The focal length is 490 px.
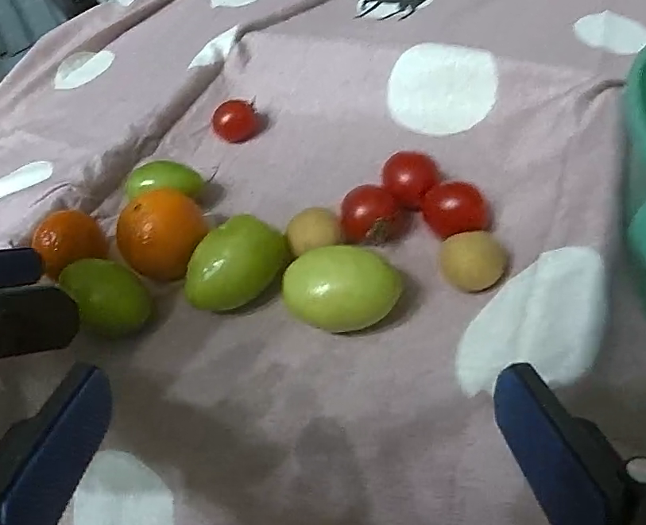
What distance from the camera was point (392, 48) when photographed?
29.2 centimetres

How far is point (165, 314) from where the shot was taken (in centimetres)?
22.9

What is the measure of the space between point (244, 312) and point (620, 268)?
0.537 feet

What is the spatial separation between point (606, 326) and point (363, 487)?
101 mm

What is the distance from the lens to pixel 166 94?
12.32 inches

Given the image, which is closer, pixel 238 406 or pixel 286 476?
pixel 286 476

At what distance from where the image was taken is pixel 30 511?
6.4 centimetres

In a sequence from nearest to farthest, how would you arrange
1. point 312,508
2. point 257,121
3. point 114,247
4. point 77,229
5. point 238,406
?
point 312,508, point 238,406, point 77,229, point 114,247, point 257,121

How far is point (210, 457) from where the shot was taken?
176 millimetres

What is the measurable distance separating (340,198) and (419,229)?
0.049 metres

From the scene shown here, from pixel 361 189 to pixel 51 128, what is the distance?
319mm

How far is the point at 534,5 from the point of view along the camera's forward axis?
0.351 m

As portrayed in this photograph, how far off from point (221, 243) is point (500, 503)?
150mm

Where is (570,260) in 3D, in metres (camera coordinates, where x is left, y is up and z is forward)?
(-0.095, 0.000, 0.171)

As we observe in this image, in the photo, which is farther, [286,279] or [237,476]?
[286,279]

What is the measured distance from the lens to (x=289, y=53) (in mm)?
325

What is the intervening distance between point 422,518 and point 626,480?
0.085m

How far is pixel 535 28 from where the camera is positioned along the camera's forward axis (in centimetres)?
32.9

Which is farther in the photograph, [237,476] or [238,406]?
[238,406]

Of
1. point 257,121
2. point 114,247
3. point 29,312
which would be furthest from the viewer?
point 257,121

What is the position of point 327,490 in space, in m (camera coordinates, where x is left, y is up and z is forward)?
(-0.002, -0.080, 0.158)

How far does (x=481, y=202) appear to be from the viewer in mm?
208

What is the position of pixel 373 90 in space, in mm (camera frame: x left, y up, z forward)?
(-33, 110, 299)
